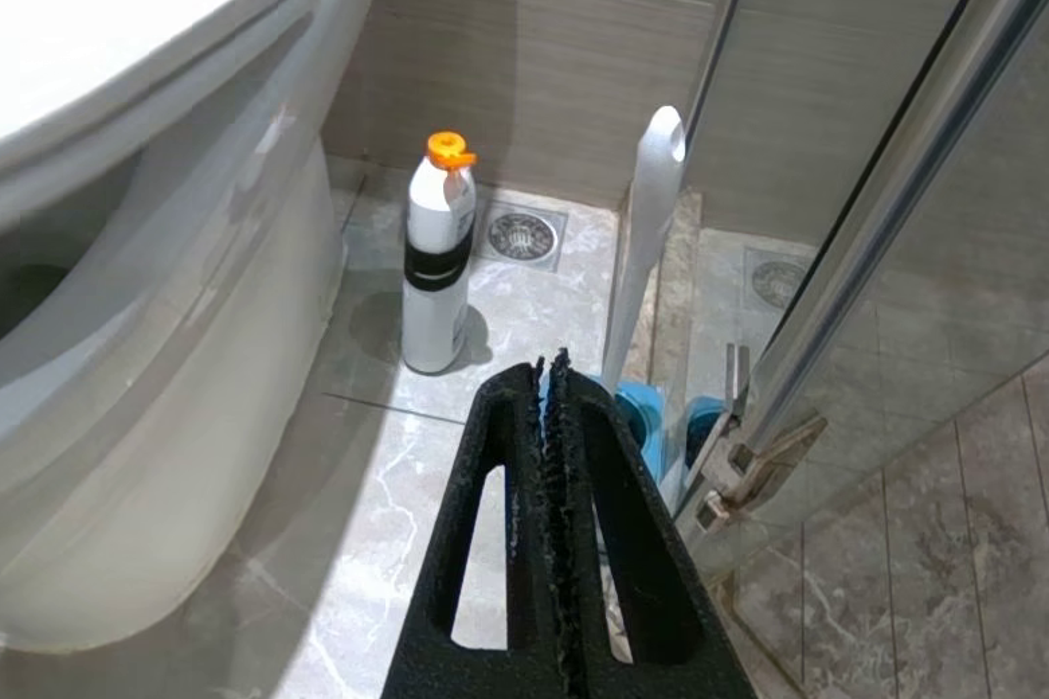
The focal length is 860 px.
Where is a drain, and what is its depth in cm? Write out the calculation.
Pixel: (519, 235)
Edge pixels: (488, 236), (556, 236)
Size in pixels = 556 − 488 = 68 px
True size ≈ 7.4 cm
Depth = focal length × true size ÷ size in pixels = 860 × 7.4 ÷ 68 = 93.6 cm
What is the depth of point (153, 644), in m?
0.640
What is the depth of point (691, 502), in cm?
50.0
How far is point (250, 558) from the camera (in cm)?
68.2
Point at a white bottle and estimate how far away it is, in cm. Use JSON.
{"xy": [441, 188], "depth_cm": 65.0}
